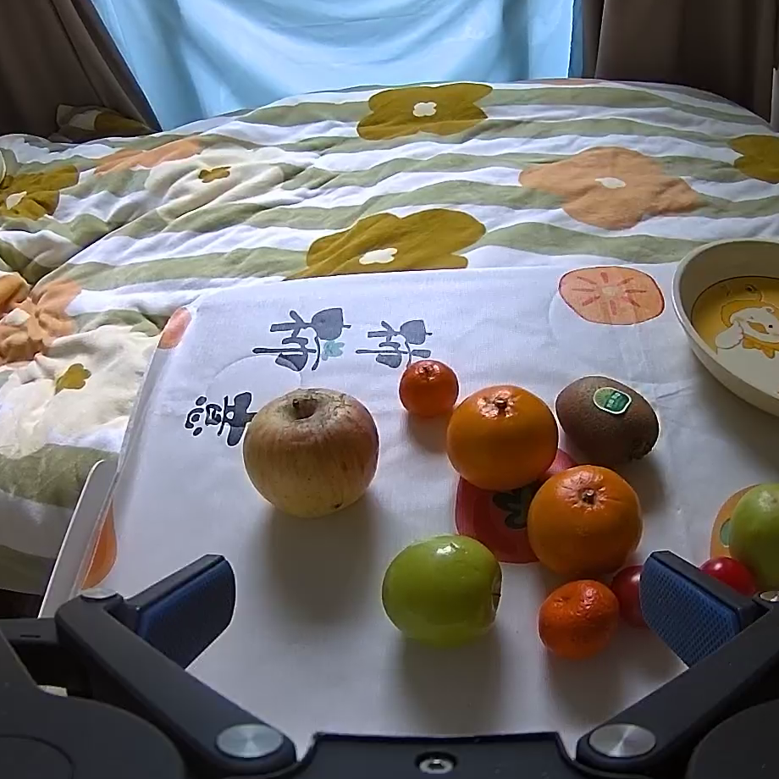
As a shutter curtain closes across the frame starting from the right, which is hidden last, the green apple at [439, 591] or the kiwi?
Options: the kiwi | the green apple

the green apple

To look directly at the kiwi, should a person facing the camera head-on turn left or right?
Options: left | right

left

